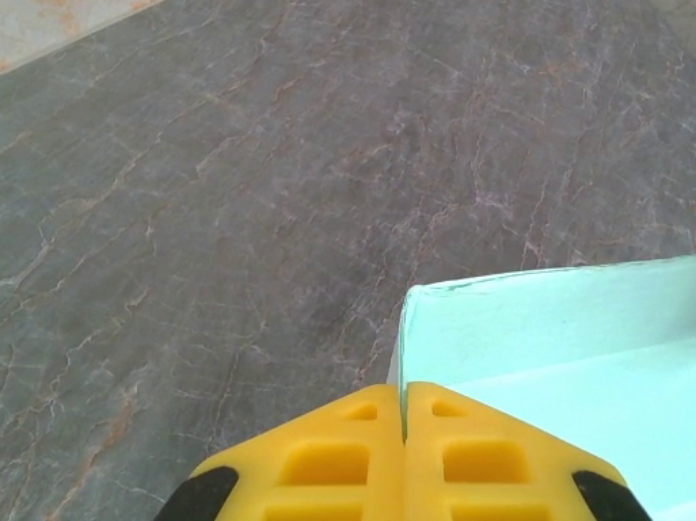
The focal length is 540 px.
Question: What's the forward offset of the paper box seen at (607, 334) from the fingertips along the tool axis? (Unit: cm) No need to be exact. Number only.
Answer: 3

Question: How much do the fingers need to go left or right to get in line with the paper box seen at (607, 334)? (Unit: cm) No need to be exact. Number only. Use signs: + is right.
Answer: +5

